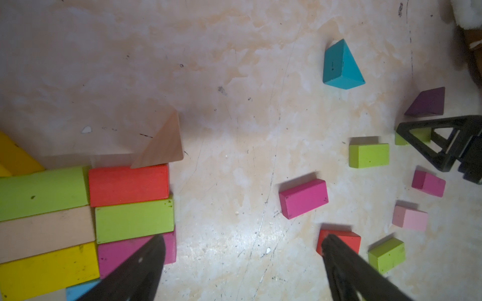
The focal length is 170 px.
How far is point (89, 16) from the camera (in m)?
0.145
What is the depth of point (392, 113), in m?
0.267
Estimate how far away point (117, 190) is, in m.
0.144
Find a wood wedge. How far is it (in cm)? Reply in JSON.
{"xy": [163, 143], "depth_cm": 14.1}
